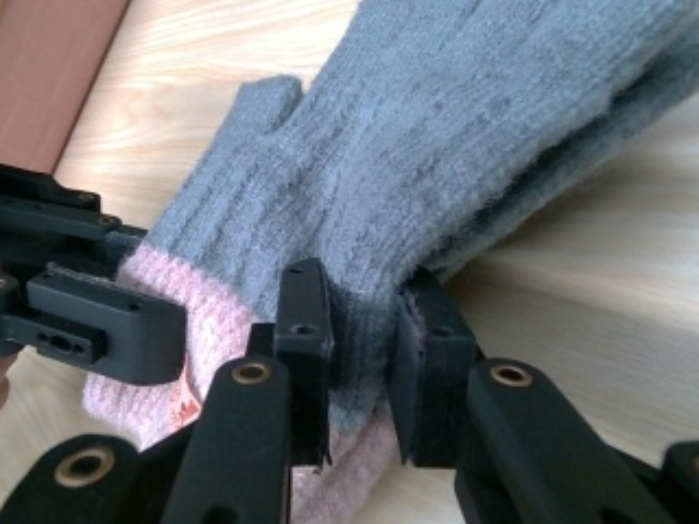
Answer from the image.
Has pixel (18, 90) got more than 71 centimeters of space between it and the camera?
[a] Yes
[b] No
b
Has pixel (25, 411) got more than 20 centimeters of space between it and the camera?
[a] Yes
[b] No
a
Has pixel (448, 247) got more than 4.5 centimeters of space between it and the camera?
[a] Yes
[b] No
a
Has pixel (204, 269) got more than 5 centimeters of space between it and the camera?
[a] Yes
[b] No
a
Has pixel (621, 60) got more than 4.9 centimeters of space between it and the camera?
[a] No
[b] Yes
b
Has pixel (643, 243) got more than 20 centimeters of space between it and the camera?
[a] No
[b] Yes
a
